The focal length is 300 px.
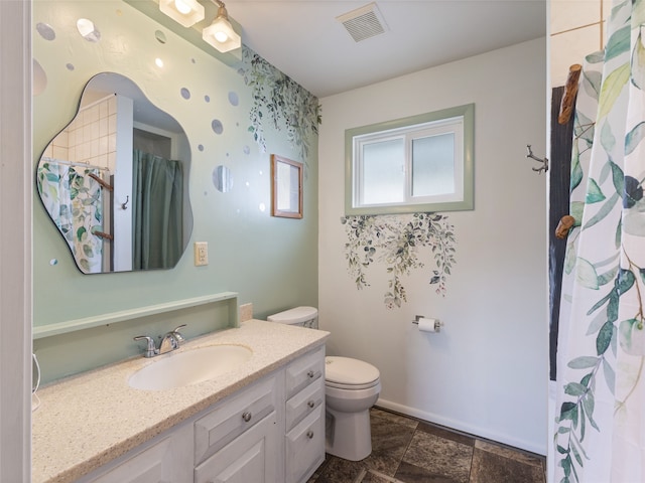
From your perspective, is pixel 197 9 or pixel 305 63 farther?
pixel 305 63

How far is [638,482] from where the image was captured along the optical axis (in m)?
0.35

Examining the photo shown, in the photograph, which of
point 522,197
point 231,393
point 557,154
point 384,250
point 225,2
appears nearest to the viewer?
point 557,154

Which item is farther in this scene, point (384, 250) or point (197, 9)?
point (384, 250)

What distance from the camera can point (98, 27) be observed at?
115 cm

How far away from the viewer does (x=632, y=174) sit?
381 mm

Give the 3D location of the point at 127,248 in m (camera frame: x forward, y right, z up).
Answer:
(1.25, -0.82, -0.03)

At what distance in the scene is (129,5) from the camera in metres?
1.25

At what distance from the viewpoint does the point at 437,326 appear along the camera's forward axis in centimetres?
201

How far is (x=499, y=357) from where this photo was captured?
186cm

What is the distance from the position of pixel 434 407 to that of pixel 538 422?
0.59m

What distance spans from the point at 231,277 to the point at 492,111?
6.28ft

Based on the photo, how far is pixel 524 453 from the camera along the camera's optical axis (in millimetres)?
1771

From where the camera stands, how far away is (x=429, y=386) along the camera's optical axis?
207 cm

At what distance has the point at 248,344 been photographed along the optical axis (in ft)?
4.56

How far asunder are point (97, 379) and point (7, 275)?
943mm

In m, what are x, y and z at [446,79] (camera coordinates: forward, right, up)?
(2.02, 0.84, 1.10)

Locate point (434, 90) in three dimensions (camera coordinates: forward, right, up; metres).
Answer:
(2.06, 0.78, 1.05)

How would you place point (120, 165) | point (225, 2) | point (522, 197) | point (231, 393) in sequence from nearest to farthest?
point (231, 393)
point (120, 165)
point (225, 2)
point (522, 197)

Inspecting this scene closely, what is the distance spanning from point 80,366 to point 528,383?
2266mm

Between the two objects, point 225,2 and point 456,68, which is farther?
point 456,68

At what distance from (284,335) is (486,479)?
1323 millimetres

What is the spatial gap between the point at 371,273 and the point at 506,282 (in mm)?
881
